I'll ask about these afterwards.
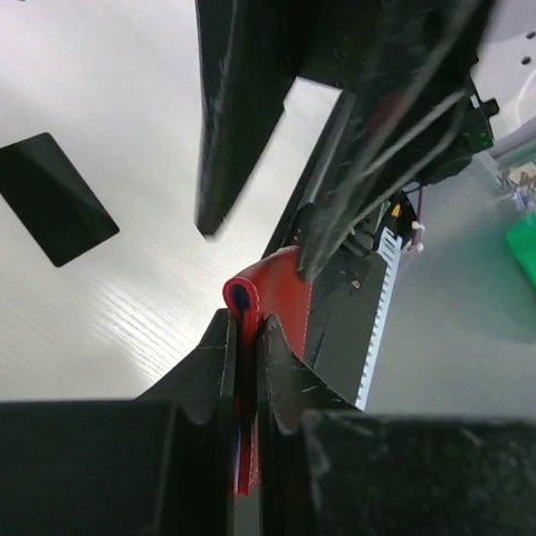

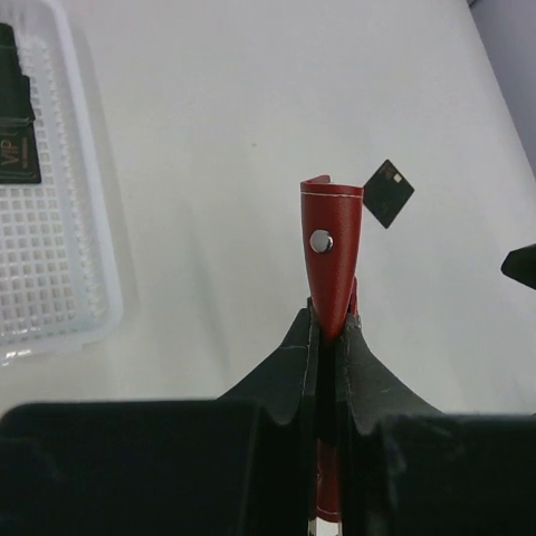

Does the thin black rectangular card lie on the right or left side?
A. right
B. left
A.
